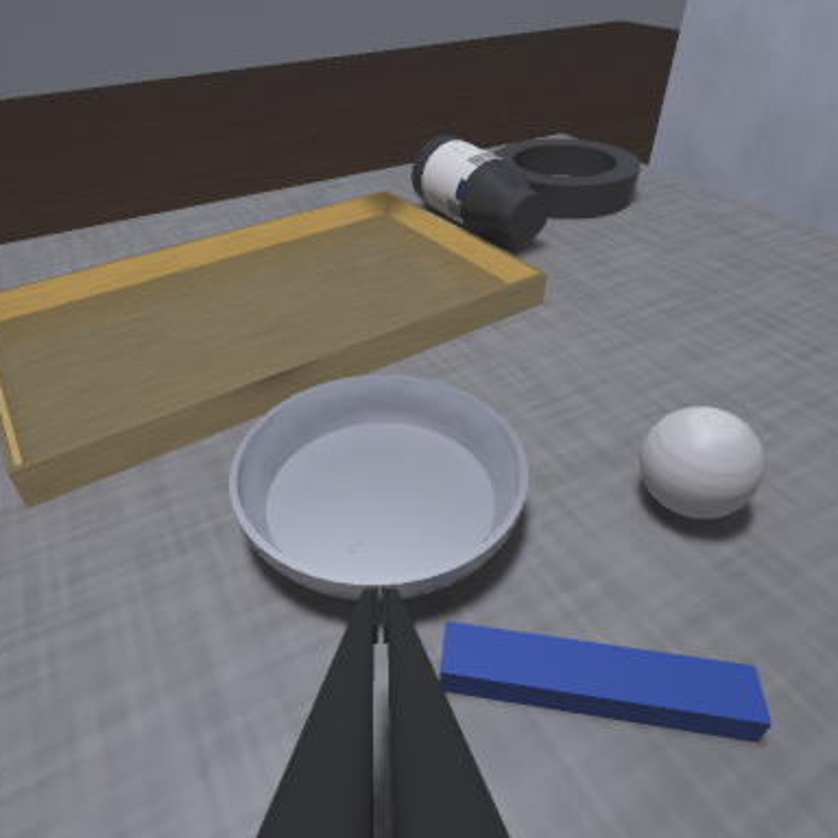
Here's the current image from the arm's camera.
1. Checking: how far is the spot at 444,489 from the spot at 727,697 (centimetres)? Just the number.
11.0
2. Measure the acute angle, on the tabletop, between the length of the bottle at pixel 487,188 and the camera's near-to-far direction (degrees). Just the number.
30
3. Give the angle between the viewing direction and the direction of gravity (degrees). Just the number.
50
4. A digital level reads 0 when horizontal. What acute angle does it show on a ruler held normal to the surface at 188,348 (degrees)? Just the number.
90
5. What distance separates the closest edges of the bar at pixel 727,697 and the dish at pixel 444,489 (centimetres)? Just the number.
1.0
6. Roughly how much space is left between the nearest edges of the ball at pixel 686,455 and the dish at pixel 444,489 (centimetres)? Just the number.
4.2
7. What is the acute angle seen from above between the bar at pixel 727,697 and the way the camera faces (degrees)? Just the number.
82
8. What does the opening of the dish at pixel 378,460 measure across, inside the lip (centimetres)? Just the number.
10.1
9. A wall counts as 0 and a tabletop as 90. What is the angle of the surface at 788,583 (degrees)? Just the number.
90
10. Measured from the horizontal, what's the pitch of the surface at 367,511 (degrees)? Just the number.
0
